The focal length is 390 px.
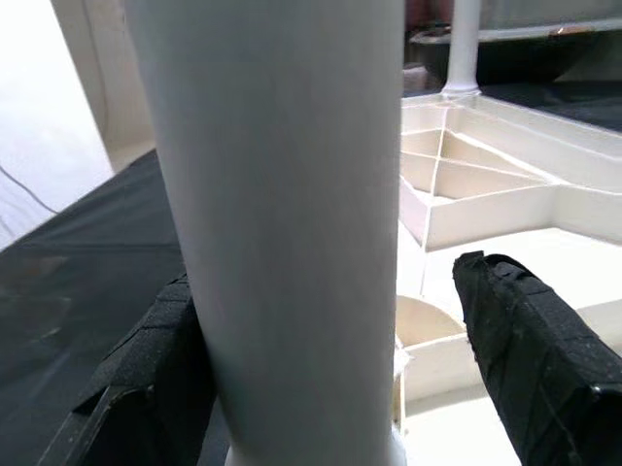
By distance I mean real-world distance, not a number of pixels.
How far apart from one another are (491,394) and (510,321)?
1.8cm

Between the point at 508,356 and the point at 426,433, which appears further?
the point at 426,433

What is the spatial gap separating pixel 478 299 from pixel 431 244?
208 millimetres

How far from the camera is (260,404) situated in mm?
70

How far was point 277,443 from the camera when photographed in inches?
2.89

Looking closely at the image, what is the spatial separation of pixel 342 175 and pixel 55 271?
1.200 feet

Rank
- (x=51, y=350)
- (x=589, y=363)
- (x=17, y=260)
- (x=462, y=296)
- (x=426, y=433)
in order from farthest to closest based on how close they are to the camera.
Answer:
(x=17, y=260) > (x=51, y=350) > (x=426, y=433) > (x=462, y=296) > (x=589, y=363)

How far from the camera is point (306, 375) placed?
6.6cm

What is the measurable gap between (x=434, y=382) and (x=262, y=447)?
4.61 inches

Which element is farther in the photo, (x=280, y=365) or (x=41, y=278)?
(x=41, y=278)

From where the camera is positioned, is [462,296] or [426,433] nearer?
[462,296]

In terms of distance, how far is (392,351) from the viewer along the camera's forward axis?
79 mm

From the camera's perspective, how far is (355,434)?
75 millimetres

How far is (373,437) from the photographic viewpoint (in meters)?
0.079

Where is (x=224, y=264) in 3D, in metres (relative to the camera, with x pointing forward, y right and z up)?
(0.060, -0.014, -0.006)

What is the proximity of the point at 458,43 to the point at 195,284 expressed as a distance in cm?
57.7

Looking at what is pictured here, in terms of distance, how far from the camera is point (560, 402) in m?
0.061

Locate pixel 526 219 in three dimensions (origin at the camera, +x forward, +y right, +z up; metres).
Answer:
(0.288, 0.155, 0.005)

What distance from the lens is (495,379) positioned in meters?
0.078

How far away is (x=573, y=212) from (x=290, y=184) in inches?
11.43

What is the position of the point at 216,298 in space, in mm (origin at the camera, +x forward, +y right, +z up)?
(64, -16, -12)

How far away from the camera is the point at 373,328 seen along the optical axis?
69mm

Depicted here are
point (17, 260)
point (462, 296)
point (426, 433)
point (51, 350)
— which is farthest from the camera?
point (17, 260)
